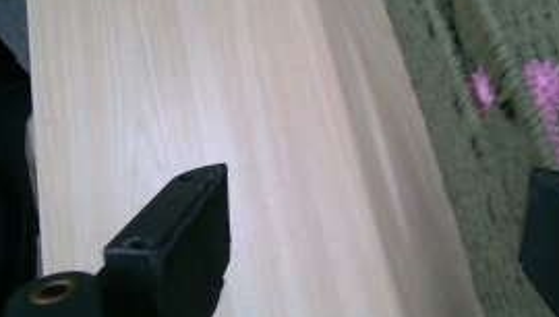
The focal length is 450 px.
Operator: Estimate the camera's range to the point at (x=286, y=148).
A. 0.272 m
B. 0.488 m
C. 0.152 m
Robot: A
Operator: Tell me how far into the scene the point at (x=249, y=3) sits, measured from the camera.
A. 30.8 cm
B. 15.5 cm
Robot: A
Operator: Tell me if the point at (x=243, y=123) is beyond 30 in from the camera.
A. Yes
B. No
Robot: B
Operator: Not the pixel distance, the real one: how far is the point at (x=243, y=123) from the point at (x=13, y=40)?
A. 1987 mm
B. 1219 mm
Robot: B
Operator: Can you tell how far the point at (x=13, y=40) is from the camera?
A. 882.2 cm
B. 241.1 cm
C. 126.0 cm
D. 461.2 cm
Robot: C
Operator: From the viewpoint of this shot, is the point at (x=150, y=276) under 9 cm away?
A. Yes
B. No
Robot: A
